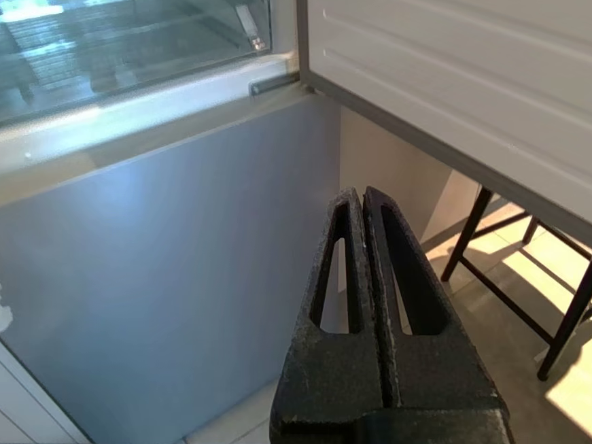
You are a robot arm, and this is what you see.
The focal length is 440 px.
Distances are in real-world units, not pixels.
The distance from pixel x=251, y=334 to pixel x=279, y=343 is 4 inches.
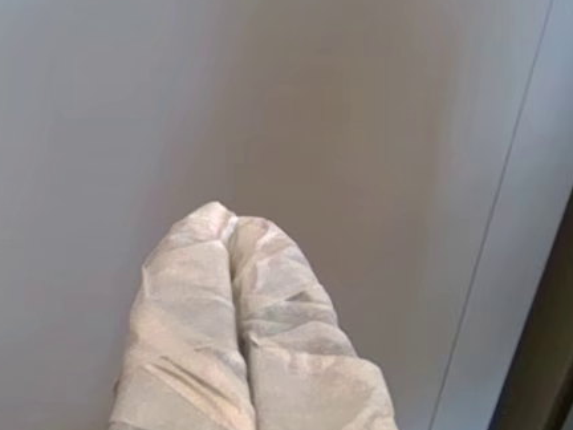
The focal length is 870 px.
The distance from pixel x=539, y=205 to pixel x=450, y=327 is 4 inches.
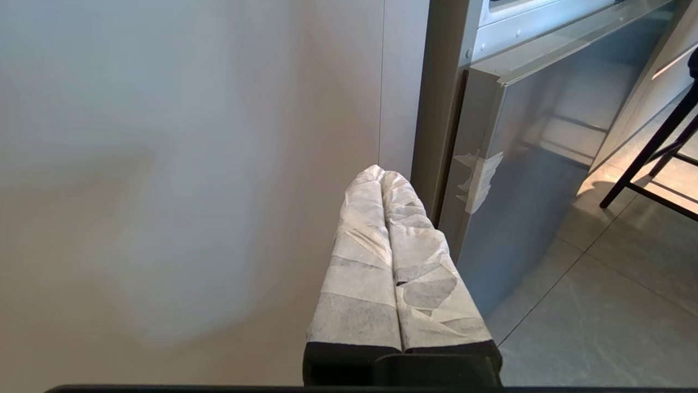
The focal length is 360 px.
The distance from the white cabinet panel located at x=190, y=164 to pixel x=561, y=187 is 32 inches.
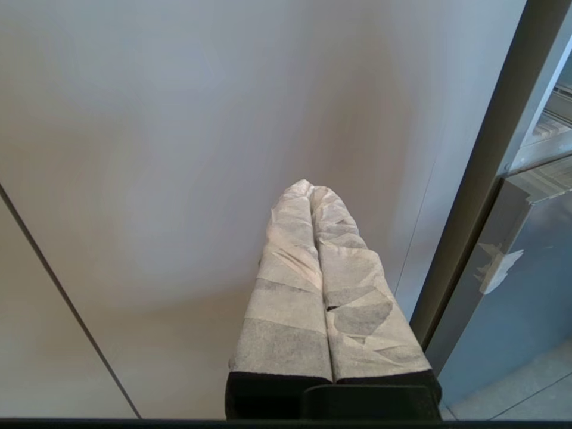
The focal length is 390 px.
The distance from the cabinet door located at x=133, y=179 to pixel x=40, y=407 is 14 inches.
